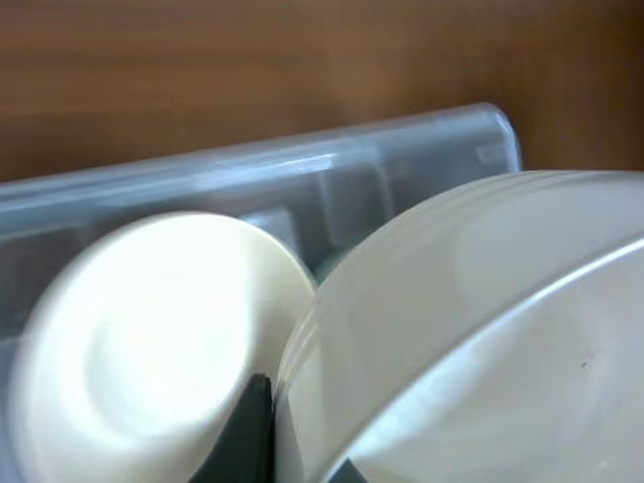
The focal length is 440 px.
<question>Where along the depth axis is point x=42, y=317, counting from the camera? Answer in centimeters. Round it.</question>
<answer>Depth: 23 cm.</answer>
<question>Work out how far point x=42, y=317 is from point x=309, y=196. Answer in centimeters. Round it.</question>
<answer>Approximately 24 cm.</answer>
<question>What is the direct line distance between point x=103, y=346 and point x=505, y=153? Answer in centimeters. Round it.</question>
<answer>Around 33 cm.</answer>
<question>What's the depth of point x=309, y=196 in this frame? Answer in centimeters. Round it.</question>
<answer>Roughly 40 cm.</answer>
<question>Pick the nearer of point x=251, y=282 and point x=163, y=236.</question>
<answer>Point x=163, y=236, it seems.</answer>
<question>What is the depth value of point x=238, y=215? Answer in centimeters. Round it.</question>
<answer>It's 36 cm away.</answer>
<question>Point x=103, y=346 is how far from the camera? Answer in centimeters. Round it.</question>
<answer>Its depth is about 28 cm.</answer>
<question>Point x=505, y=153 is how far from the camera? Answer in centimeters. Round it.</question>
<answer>That's 35 cm.</answer>
